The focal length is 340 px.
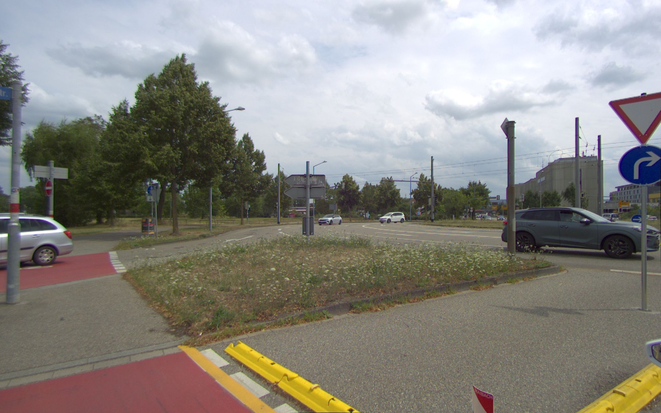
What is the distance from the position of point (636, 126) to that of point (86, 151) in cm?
4024

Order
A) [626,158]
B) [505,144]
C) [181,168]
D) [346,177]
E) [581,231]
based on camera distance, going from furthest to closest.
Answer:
1. [346,177]
2. [181,168]
3. [581,231]
4. [505,144]
5. [626,158]

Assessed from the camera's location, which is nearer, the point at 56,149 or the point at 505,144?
the point at 505,144

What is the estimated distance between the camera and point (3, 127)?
16.8m

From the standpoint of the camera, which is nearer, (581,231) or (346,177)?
(581,231)

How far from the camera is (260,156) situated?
1694 inches

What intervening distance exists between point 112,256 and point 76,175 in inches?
936

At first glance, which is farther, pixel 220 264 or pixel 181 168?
pixel 181 168

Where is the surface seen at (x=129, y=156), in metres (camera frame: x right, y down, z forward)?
(-12.32, -3.07, 20.48)

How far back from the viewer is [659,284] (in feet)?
21.8

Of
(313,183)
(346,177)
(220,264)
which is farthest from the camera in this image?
(346,177)

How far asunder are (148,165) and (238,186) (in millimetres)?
20636

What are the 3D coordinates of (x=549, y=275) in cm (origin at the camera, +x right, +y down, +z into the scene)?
(489, 143, 764)

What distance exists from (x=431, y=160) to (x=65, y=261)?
42.5 metres

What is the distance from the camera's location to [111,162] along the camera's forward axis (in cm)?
1959

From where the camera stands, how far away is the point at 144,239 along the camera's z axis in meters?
17.0

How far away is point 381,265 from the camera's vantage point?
6.61 m

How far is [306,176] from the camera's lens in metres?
14.3

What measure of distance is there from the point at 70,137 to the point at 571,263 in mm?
39850

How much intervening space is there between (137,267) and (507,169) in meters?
9.84

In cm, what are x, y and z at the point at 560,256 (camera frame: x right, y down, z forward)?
(714, 143, 1064)

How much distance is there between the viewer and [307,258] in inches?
364

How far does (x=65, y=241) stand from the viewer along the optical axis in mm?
10803
